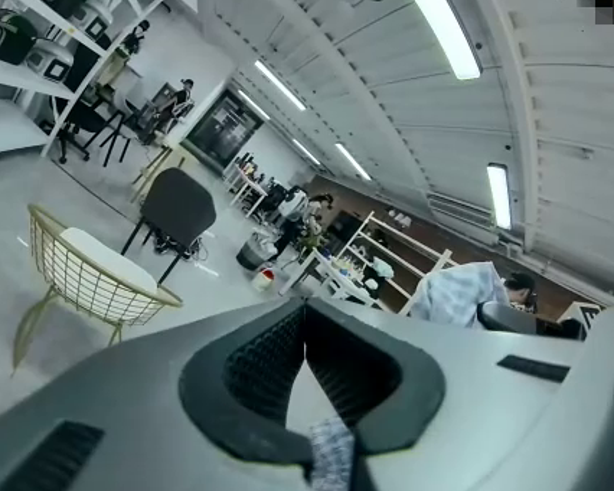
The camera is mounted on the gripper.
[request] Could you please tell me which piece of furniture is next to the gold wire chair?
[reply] A dark chair is next to the gold wire chair.
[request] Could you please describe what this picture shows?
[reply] A tilted wide-angle view from a gripper shows a bright workshop with chairs, tables, shelves and several people, with dark gripper fingers over a pale surface in the foreground.
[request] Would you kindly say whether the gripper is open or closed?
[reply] Closed, with the fingertips touching.
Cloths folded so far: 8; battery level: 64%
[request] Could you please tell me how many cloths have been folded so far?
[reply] So far, 8 cloths have been folded.
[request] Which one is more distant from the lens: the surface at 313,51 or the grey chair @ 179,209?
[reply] I'd go with the surface at 313,51.
